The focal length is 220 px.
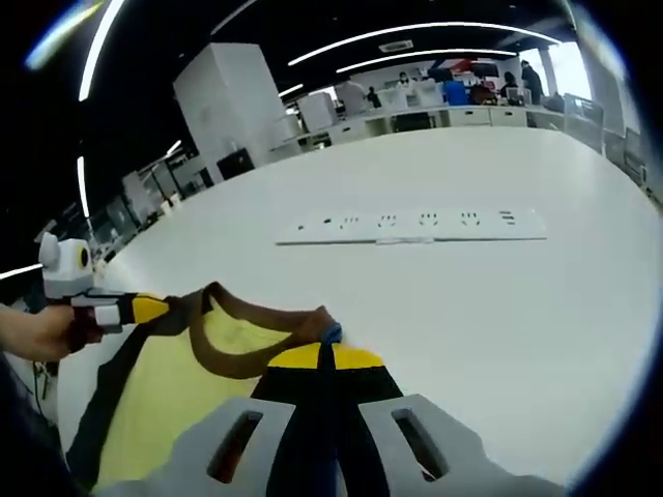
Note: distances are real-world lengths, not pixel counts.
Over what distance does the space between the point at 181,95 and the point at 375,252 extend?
3.686 meters

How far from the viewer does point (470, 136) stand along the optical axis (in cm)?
40.8

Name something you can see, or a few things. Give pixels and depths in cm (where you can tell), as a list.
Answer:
- long white power strip [414,225]: 19.7 cm
- white worktop [518,300]

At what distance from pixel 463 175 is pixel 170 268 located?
0.505m

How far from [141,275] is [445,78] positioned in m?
6.203

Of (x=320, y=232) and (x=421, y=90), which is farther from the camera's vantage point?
(x=421, y=90)

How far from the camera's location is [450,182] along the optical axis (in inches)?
9.56

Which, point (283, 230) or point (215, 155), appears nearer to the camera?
point (283, 230)

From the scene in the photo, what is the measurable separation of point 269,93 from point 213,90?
2.770 ft

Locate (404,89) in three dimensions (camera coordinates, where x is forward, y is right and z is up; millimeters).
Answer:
(1483, 687, 1419)

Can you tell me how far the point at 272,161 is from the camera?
2.616 metres

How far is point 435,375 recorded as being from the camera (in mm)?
88

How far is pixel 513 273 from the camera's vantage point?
11.1cm

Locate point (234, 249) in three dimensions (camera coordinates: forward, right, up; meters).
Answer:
(0.290, -0.130, 0.000)

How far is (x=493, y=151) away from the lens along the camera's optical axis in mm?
292

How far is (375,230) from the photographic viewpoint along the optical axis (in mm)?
212

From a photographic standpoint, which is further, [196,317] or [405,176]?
[405,176]

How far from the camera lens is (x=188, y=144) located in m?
2.639
